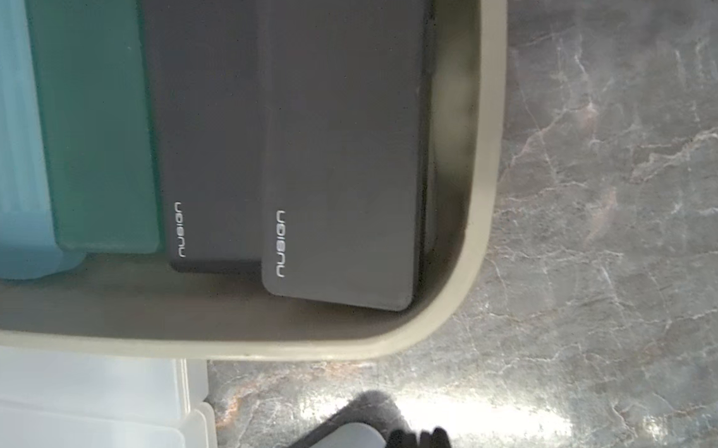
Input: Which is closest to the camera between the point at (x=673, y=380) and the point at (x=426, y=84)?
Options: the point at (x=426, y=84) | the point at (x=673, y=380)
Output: the point at (x=426, y=84)
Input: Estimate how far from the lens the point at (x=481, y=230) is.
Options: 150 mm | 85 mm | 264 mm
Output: 150 mm
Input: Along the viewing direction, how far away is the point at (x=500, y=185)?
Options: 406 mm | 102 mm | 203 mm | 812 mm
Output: 203 mm
